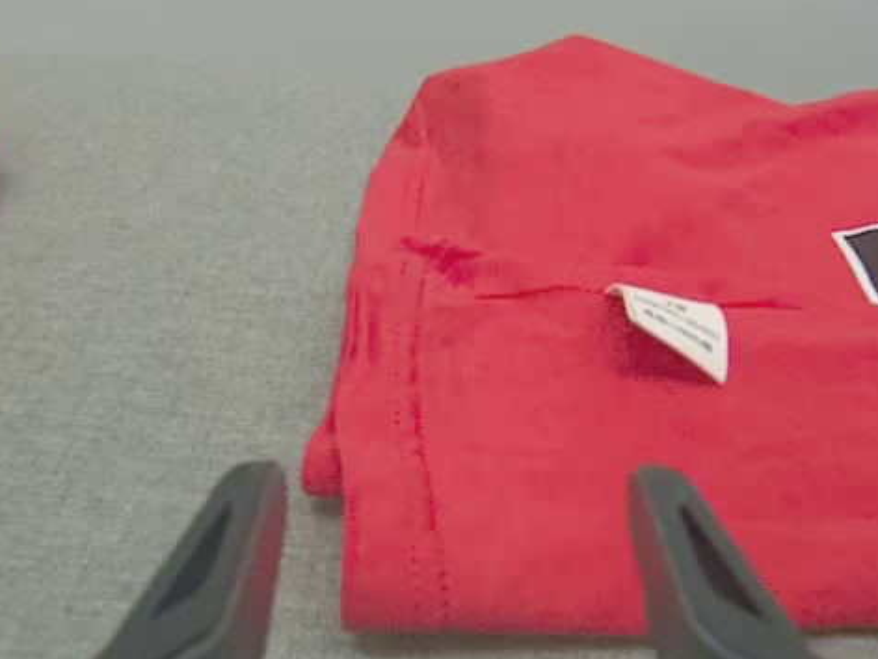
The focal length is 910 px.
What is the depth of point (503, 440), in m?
0.179
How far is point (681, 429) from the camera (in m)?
0.185
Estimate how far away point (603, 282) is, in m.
0.215
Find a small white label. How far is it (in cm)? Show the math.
Position in the image: (683, 322)
Opposite edges: (632, 285), (729, 352)
Size in pixels = sqrt((729 - 632)^2 + (352 - 285)^2) = 118 px
True size: about 2.6 cm
Depth = focal length * true size / size in pixels = 910 * 2.6 / 118 = 20.1 cm
